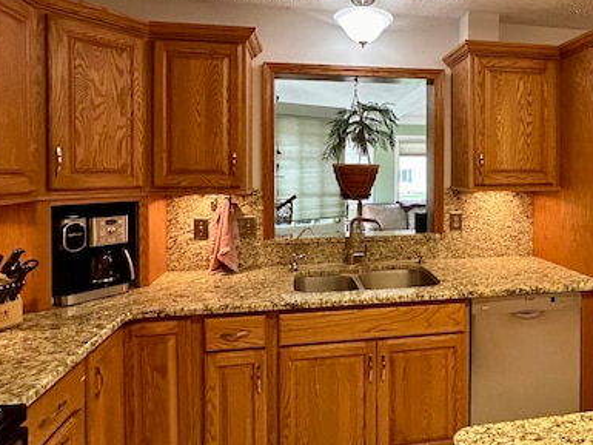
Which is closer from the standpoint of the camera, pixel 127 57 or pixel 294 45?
pixel 127 57

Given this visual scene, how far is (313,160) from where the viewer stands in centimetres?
531

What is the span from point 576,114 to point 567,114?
88mm

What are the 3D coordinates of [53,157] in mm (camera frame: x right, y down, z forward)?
(-978, -282, 1999)

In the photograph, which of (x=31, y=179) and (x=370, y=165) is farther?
(x=370, y=165)

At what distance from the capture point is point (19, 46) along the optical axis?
1.80m

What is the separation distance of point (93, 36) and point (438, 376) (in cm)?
224

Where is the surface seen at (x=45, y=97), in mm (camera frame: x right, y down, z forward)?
(-1008, -527, 1970)

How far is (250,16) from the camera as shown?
8.59 ft

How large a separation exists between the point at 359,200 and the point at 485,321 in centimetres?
100

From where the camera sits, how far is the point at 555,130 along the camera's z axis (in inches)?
92.6

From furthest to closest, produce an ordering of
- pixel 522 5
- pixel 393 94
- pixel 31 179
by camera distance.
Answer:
pixel 393 94
pixel 522 5
pixel 31 179

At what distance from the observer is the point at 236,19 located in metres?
2.62

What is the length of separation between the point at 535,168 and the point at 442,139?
60 cm

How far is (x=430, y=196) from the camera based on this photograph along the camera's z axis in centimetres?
282

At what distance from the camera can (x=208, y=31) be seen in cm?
221

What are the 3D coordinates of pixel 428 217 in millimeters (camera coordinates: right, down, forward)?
(885, -33, 2820)

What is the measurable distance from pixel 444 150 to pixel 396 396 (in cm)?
147

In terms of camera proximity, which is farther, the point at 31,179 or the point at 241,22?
the point at 241,22

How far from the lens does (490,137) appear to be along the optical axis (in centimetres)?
237

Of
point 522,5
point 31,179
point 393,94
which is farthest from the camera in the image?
point 393,94

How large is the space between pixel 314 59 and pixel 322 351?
1.69 m

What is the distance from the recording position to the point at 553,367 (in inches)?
84.9
